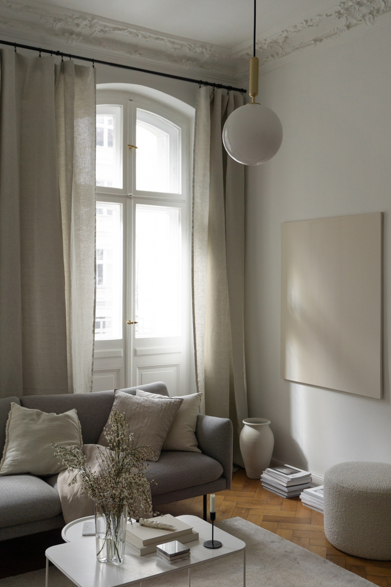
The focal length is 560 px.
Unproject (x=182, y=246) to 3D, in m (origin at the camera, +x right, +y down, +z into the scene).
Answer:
(-0.12, -0.41, 4.81)

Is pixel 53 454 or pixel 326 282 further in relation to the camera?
pixel 326 282

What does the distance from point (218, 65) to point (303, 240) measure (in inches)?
68.3

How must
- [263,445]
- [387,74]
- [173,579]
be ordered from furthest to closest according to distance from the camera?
[263,445], [387,74], [173,579]

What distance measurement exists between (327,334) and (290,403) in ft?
2.38

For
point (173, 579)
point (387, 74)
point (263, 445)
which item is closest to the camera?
point (173, 579)

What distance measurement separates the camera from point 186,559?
2.20m

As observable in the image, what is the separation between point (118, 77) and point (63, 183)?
3.35ft

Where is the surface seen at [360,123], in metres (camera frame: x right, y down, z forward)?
(1.10, -1.13, 3.73)

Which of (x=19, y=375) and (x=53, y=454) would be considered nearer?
(x=53, y=454)

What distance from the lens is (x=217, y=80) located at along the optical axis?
479 centimetres

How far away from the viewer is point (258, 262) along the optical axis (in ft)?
15.4

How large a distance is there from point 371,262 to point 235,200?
1.50 m

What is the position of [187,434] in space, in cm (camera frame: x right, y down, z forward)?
(-5, 90, 354)

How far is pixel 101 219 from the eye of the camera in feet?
14.5

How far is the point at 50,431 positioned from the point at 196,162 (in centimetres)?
249

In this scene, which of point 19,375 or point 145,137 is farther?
point 145,137

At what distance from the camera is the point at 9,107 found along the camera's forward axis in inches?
145

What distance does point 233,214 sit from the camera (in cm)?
471

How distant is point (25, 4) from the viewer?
12.2 feet

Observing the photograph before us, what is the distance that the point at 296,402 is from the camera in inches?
167

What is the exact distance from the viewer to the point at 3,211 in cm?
365

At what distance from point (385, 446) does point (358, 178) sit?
176 cm
